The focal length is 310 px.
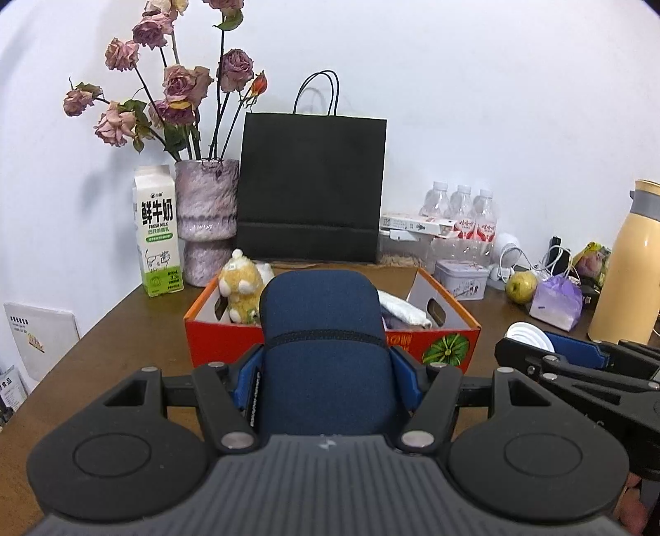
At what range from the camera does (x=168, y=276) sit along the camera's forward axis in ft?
1.662

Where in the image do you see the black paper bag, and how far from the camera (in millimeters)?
[312, 190], 517 millimeters

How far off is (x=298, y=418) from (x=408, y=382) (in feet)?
0.143

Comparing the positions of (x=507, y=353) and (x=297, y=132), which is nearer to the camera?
(x=507, y=353)

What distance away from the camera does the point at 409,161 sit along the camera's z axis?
24.27 inches

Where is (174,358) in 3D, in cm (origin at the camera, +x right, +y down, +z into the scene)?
(-19.0, 10.3, 33.7)

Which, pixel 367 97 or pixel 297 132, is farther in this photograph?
pixel 367 97

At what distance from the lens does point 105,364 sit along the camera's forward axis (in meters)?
0.298

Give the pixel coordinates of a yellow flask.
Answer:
[627,272]

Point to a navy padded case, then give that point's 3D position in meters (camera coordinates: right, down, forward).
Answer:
(324, 330), at (-0.002, 0.025, 0.136)

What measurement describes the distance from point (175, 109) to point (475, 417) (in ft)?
1.804

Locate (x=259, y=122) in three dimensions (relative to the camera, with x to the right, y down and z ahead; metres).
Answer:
(-0.119, -0.263, 0.476)

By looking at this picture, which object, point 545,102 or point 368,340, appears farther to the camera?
point 545,102

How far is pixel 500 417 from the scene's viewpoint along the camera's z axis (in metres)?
0.062

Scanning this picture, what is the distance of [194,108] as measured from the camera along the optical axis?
1.275 ft

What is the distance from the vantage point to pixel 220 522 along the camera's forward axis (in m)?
0.035

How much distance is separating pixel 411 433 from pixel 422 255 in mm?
546

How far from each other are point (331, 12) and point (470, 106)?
0.382 m

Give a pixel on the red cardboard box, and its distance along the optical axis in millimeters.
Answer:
[413, 336], 308 millimeters

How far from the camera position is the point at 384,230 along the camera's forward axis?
0.556 meters

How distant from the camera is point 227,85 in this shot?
388 mm
